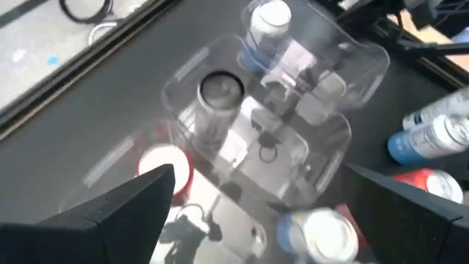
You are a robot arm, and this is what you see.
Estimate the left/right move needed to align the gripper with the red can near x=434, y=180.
right: 26.9 centimetres
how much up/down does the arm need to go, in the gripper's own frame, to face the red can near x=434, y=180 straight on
down: 12.0 centimetres
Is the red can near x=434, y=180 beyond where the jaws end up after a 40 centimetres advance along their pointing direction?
no
